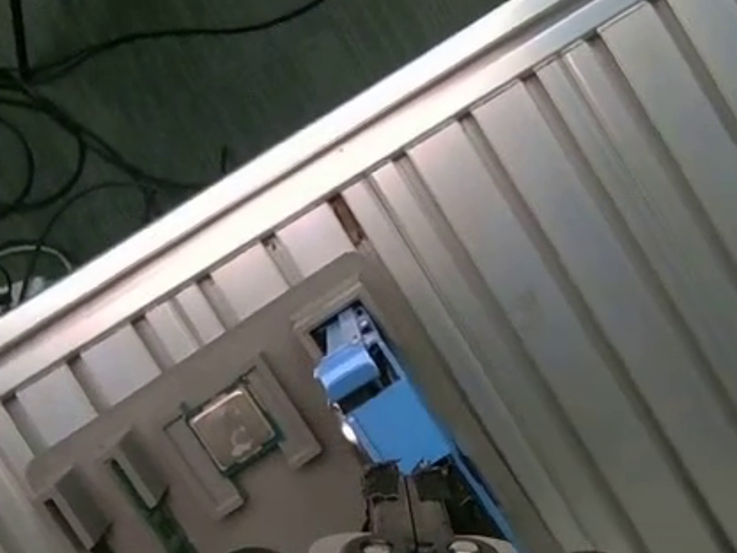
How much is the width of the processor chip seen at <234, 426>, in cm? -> Looks like 3.5cm.
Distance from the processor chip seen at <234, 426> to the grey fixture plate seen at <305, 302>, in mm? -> Around 70mm, point to point.
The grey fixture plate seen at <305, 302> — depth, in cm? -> Around 35.7cm.
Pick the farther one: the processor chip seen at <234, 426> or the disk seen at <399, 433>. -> The processor chip sits farther back.
